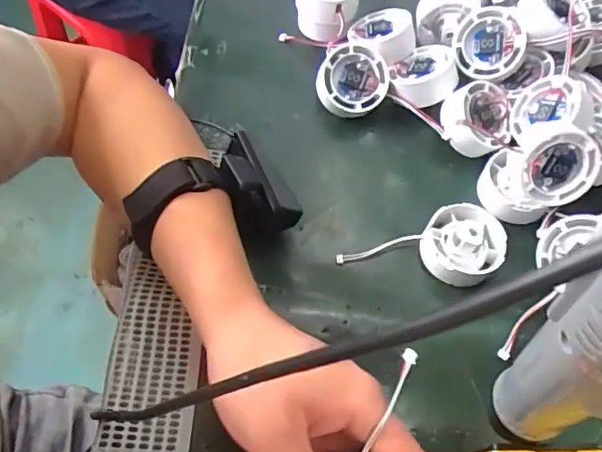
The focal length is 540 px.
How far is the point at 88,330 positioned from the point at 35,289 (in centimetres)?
14.7

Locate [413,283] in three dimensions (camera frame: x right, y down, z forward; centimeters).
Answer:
(7.9, 4.1, 37.8)

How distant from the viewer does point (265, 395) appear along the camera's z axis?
238mm

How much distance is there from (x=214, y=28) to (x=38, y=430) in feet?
1.256

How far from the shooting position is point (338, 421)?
0.249 metres

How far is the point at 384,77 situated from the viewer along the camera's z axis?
42.9cm

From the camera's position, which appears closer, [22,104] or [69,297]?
[22,104]

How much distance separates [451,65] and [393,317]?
20.1 cm

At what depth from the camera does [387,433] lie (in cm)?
24.9

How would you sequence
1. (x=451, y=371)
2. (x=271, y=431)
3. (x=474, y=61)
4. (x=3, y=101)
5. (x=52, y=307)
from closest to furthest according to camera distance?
(x=271, y=431) < (x=3, y=101) < (x=451, y=371) < (x=474, y=61) < (x=52, y=307)

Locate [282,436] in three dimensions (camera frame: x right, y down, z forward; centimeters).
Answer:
(-0.8, 9.2, 23.8)

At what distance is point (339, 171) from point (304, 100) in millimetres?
71

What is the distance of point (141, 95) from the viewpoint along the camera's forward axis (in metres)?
0.362

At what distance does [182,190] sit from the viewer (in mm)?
316

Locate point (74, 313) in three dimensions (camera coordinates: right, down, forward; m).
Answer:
(-0.477, 0.183, 1.139)

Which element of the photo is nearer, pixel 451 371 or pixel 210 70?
pixel 451 371

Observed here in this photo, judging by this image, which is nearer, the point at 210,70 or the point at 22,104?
the point at 22,104

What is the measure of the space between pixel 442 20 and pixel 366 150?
0.435ft

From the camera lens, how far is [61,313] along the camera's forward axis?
113.5cm

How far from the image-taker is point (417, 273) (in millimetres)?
383

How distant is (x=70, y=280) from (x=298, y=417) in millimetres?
1045

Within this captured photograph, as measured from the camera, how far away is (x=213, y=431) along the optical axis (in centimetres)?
32.3

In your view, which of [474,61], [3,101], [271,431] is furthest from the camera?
[474,61]
